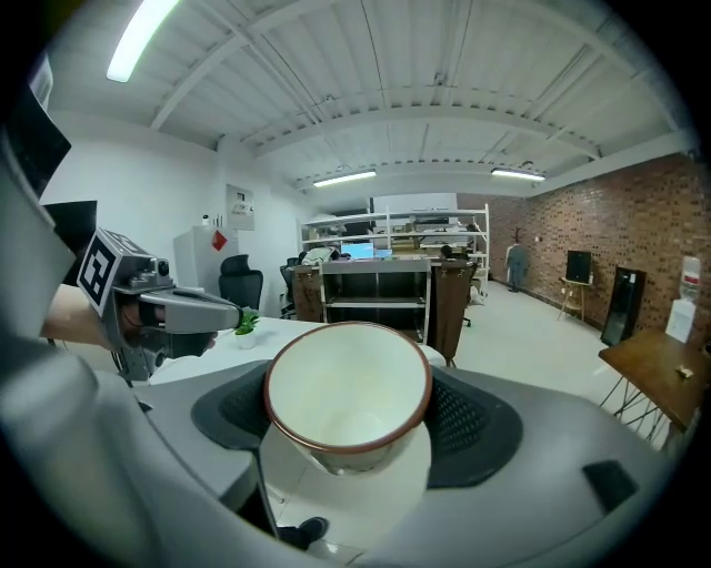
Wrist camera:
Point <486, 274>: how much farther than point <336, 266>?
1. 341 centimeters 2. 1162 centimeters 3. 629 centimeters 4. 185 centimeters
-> 4. 185 centimeters
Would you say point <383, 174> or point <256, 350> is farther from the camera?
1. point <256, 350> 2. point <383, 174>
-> 2. point <383, 174>
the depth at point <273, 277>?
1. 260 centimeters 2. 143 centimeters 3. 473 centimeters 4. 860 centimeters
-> 1. 260 centimeters
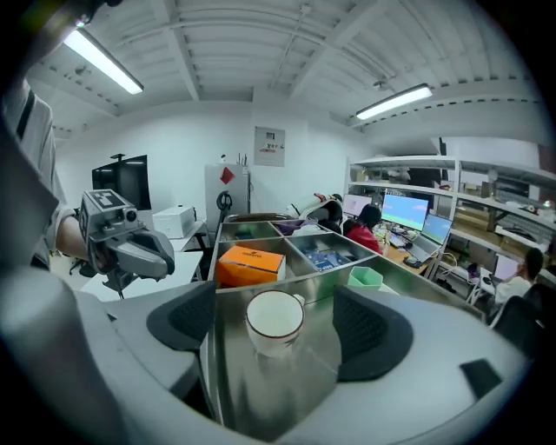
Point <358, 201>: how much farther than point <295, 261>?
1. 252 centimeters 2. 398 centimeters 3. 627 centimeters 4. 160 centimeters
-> 4. 160 centimeters
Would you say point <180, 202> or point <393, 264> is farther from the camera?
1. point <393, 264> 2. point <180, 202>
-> 2. point <180, 202>
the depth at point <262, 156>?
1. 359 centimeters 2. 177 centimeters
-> 2. 177 centimeters
